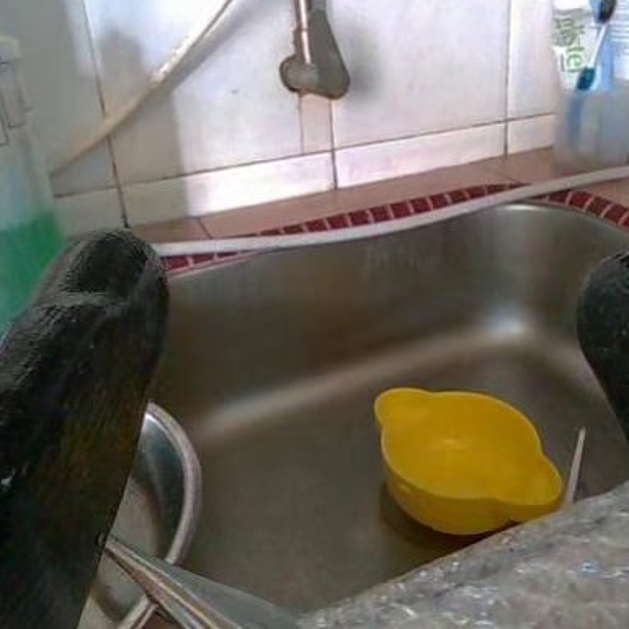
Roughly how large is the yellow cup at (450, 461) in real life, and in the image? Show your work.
Real size ≈ 10.5 cm
Endpoints: (384, 461), (549, 461)
Apparent size = 549 - 384 = 165 px
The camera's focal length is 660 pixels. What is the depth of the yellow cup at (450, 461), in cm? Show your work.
Distance = focal length × real size / apparent size = 660 × 10.5 / 165 = 42.0 cm
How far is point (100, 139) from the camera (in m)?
0.502
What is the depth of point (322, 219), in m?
0.542
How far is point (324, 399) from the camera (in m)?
0.547
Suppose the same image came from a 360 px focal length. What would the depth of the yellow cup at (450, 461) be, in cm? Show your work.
Distance = focal length × real size / apparent size = 360 × 10.5 / 165 = 22.9 cm
